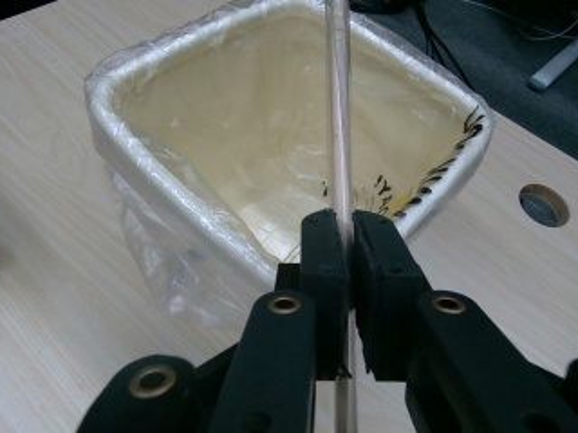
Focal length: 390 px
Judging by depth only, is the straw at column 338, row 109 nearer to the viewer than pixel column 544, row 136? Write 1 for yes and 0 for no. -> 1
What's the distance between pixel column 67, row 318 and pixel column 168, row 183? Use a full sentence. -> A string stretched from pixel column 67, row 318 to pixel column 168, row 183 would measure 17.1 centimetres.
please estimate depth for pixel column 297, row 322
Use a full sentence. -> From the viewpoint of this photo, pixel column 297, row 322 is 6.6 centimetres away.
